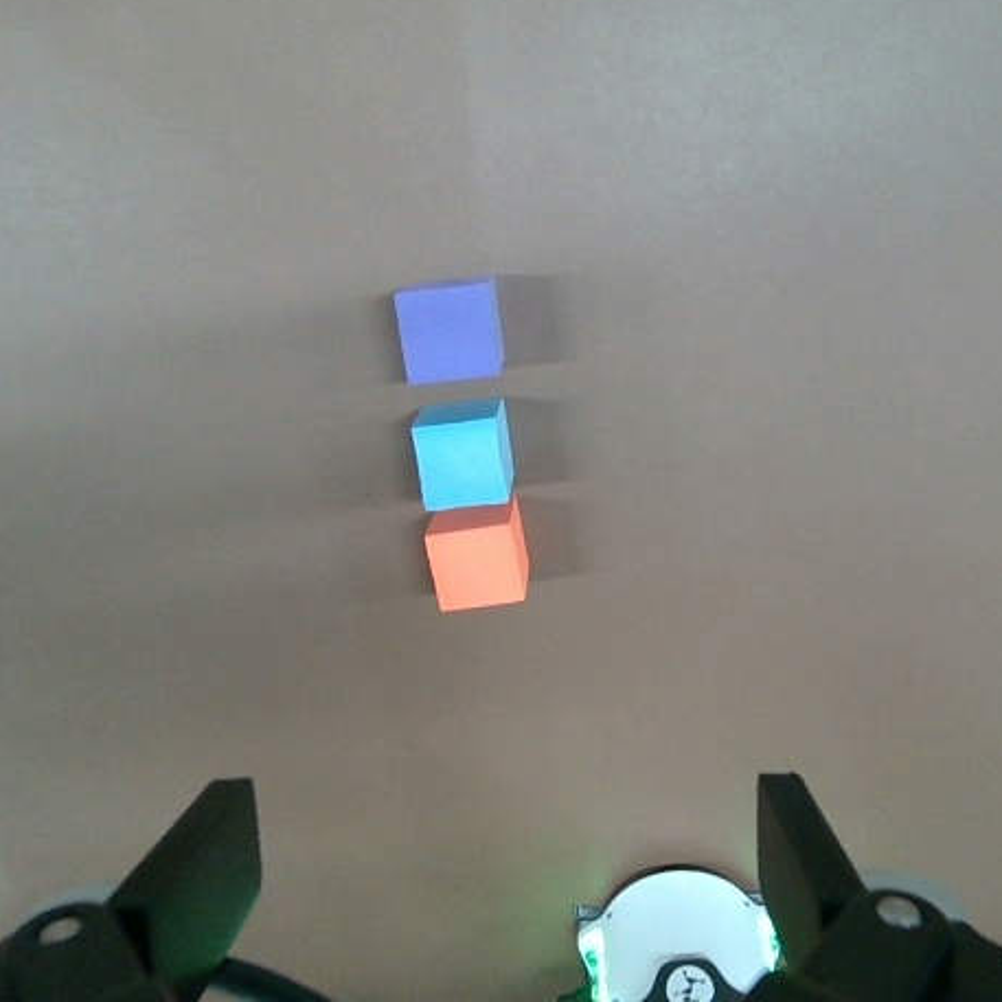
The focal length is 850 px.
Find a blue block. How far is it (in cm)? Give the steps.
Pixel: (459, 437)
Edge pixels: (456, 402), (470, 504)
Apparent span = √((470 − 456)² + (504 − 402)²) = 103 px
Physical span ≈ 7.4 cm
Distance = focal length × physical span ÷ apparent span = 850 × 7.4 ÷ 103 = 61.1 cm
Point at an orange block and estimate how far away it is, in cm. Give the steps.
Pixel: (479, 558)
Edge pixels: (469, 509), (487, 606)
Apparent span = √((487 − 469)² + (606 − 509)²) = 99 px
Physical span ≈ 7.1 cm
Distance = focal length × physical span ÷ apparent span = 850 × 7.1 ÷ 99 = 61.0 cm
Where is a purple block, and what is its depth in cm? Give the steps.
Pixel: (450, 321)
Edge pixels: (400, 336), (501, 325)
Apparent span = √((501 − 400)² + (336 − 325)²) = 102 px
Physical span ≈ 6.5 cm
Distance = focal length × physical span ÷ apparent span = 850 × 6.5 ÷ 102 = 54.2 cm
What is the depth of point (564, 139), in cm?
56.3
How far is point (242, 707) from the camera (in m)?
0.71
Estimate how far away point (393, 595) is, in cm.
67.6
